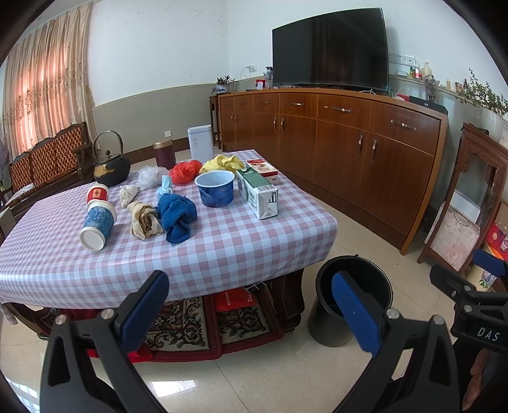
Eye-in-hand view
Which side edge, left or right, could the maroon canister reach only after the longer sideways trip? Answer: Right.
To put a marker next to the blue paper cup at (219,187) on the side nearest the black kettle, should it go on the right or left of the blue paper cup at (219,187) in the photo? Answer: Left.
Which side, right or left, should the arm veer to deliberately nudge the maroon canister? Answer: Left.
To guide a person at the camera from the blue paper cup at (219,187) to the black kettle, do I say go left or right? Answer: Left.
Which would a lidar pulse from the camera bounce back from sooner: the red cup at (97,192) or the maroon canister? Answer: The red cup.
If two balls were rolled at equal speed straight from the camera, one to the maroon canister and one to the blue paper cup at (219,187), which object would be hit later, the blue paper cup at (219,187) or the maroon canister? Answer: The maroon canister.
